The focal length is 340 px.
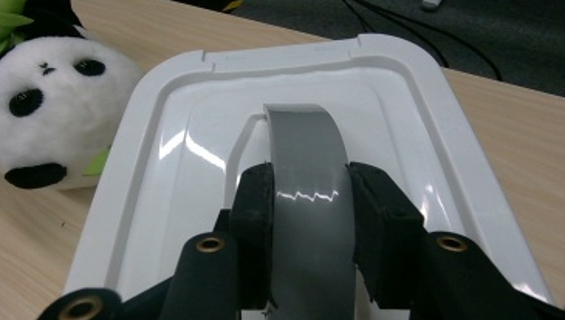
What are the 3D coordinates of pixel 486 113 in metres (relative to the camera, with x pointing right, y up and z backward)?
(0.200, 0.046, -0.330)

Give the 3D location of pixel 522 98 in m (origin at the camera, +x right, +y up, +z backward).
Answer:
(0.242, 0.062, -0.339)

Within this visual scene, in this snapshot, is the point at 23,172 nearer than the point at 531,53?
Yes

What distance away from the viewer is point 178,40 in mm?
444

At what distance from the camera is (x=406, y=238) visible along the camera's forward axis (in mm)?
77

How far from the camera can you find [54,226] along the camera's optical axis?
0.295 m

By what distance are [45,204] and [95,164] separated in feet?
0.287

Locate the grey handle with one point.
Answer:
[308, 169]

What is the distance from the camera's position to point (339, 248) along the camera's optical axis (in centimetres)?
9.4

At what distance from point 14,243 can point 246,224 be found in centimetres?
31.5

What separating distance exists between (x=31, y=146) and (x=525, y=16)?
1805 mm

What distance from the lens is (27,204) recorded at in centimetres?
31.1

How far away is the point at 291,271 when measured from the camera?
0.304 feet

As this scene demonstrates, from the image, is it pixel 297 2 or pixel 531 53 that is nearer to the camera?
pixel 531 53

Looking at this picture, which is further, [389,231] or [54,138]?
[54,138]

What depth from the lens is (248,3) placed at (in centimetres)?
166.6

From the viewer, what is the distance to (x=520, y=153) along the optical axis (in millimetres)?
300

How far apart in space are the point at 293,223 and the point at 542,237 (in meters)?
0.254
